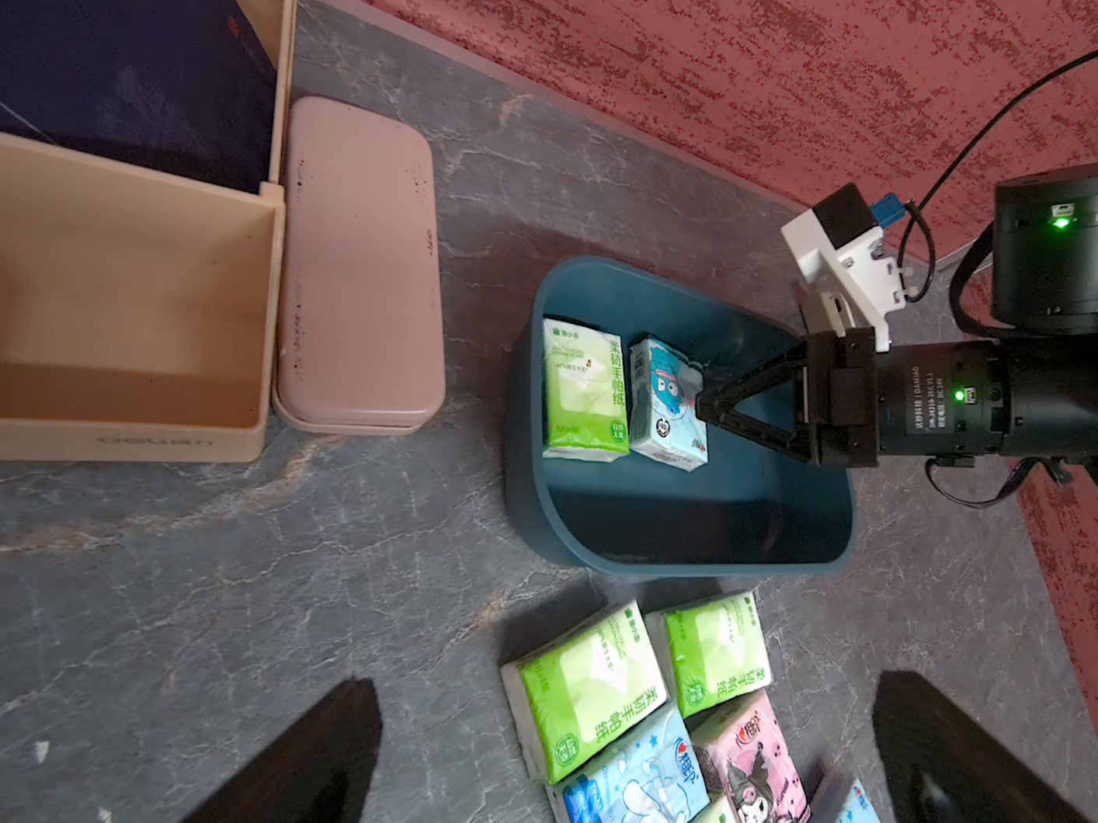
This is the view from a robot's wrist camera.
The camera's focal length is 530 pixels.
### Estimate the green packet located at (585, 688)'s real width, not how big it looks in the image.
about 5.4 centimetres

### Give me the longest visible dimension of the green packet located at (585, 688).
about 7.6 centimetres

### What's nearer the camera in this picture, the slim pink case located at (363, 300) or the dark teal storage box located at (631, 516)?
the slim pink case

